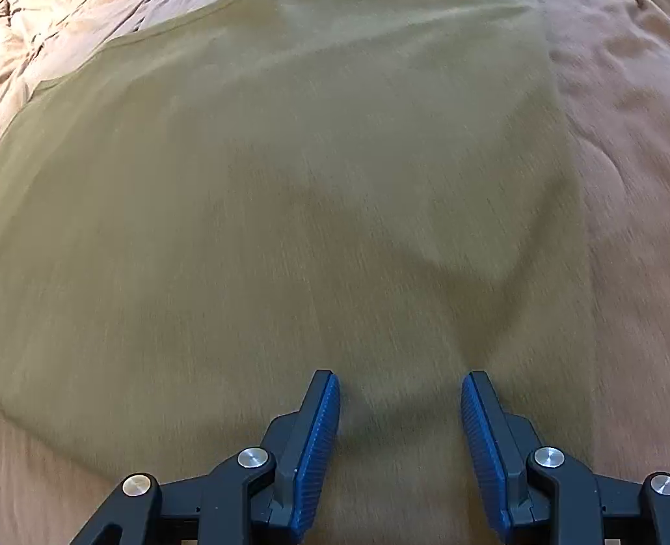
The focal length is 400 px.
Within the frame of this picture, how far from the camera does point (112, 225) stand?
0.740 feet

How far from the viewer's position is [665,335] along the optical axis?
0.116 meters

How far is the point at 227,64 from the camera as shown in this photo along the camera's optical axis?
0.241m

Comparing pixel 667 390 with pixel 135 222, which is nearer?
pixel 667 390

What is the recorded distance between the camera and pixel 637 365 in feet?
0.379

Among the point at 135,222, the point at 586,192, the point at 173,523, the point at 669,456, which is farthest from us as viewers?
the point at 135,222

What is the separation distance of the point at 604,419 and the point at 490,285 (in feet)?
0.211

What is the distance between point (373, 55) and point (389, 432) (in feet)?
0.625

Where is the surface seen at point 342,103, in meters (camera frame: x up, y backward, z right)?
(0.084, -0.197, 0.002)

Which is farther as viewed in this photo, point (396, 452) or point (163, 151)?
point (163, 151)

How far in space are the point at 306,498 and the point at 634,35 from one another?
11.75 inches

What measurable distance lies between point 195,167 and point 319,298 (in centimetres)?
10.7

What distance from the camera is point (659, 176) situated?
142 millimetres

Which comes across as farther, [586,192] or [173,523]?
[586,192]

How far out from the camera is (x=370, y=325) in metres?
0.152

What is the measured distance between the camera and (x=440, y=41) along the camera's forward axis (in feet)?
0.669

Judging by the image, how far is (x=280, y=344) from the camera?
16.2 cm

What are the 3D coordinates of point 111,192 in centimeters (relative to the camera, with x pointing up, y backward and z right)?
(5.0, -23.6, -14.5)

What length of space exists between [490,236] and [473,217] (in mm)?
11

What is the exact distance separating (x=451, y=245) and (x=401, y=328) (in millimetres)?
36

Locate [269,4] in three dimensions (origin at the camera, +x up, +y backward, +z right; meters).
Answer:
(0.196, -0.259, -0.056)

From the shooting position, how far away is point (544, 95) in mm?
171

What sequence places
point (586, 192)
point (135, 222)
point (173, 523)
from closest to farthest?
point (173, 523) < point (586, 192) < point (135, 222)
